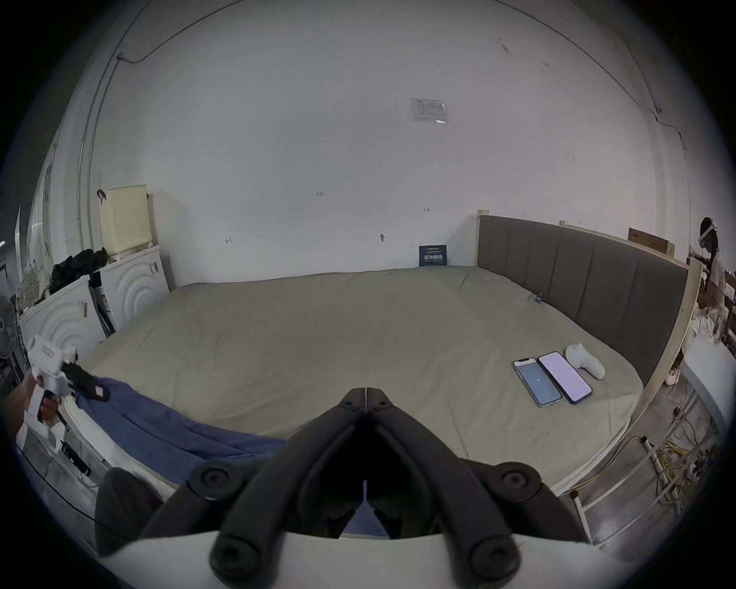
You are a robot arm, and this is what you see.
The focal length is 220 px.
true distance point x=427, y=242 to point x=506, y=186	0.69 metres.
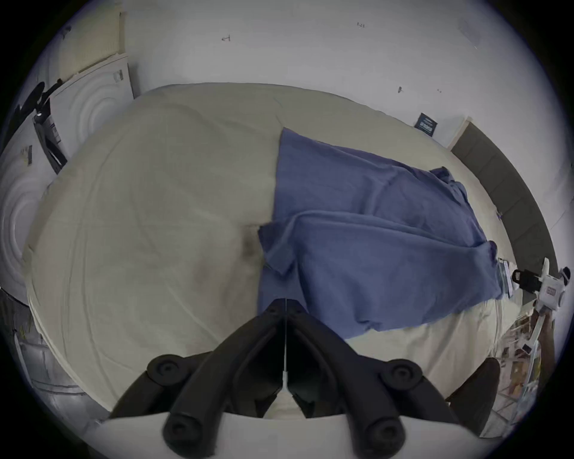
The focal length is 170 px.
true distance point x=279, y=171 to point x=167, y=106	0.51 metres.
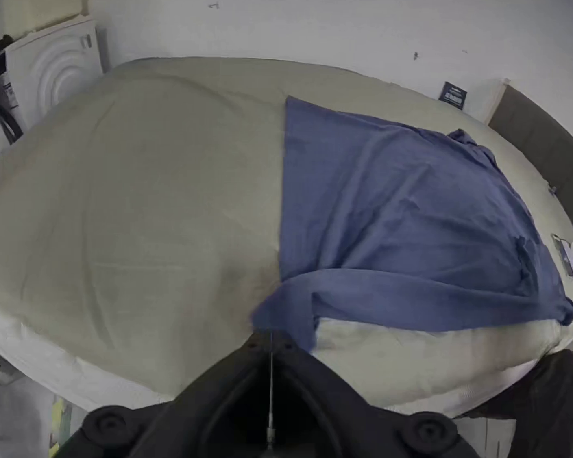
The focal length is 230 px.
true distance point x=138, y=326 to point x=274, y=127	0.35 metres.
